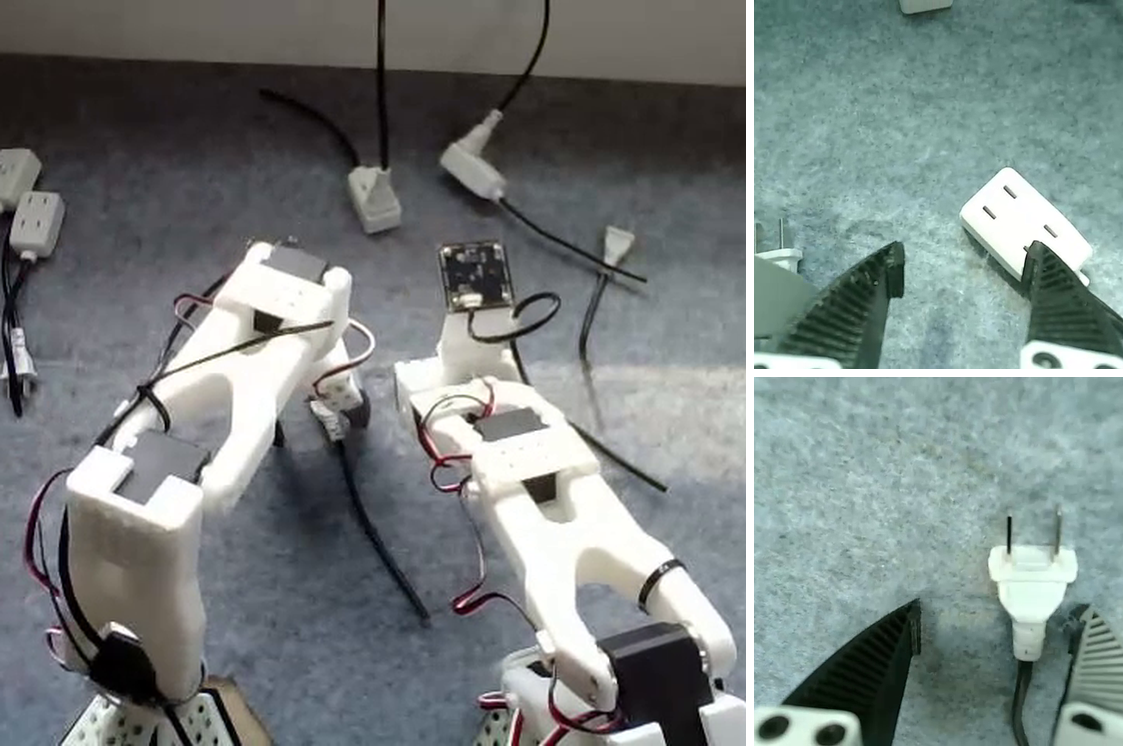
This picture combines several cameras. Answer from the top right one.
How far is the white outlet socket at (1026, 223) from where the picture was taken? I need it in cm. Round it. about 14 centimeters
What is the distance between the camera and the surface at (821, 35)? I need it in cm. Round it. about 20 centimeters
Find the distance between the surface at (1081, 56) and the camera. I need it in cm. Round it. about 18 centimeters
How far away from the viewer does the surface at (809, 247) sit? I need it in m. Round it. about 0.16 meters
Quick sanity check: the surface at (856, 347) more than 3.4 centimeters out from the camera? yes
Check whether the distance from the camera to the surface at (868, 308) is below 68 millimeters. no
